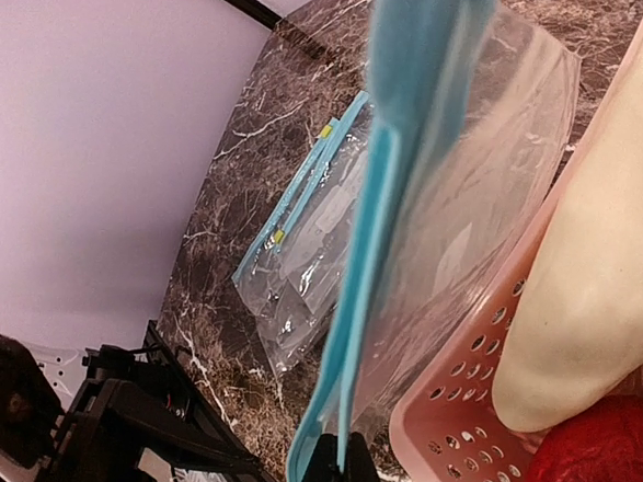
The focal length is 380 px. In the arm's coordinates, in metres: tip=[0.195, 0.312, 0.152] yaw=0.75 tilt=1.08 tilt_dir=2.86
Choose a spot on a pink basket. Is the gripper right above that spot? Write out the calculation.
Pink basket: at (463, 459)
Going straight down, the gripper lands at: (515, 418)
Error right in the picture ≈ -0.007 m
Error up in the picture ≈ -0.014 m
Picture right, in the arm's axes = (cos(yaw), sin(yaw)) = (cos(0.75), sin(0.75)) = (0.732, 0.682)
Picture up, in the arm's axes = (-sin(yaw), cos(yaw)) = (-0.682, 0.732)
Move = error right * picture right + error up * picture up = -0.007 * (0.732, 0.682) + (-0.014) * (-0.682, 0.732) = (0.004, -0.015) m
New position = tip + move = (0.195, 0.312) + (0.004, -0.015) = (0.199, 0.297) m
Length of the move = sqrt(0.004^2 + (-0.015)^2) = 0.016 m
Lined up (within 0.02 m)? 0.016 < 0.02, so yes
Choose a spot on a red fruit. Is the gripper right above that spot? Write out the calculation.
Red fruit: at (615, 462)
Going straight down, the gripper lands at: (515, 418)
Error right in the picture ≈ 0.064 m
Error up in the picture ≈ -0.017 m
Picture right, in the arm's axes = (cos(yaw), sin(yaw)) = (cos(0.75), sin(0.75)) = (0.732, 0.682)
Picture up, in the arm's axes = (-sin(yaw), cos(yaw)) = (-0.682, 0.732)
Move = error right * picture right + error up * picture up = 0.064 * (0.732, 0.682) + (-0.017) * (-0.682, 0.732) = (0.058, 0.031) m
New position = tip + move = (0.195, 0.312) + (0.058, 0.031) = (0.253, 0.343) m
Length of the move = sqrt(0.058^2 + 0.031^2) = 0.066 m
Lined up (within 0.02 m)? 0.066 >= 0.02, so no
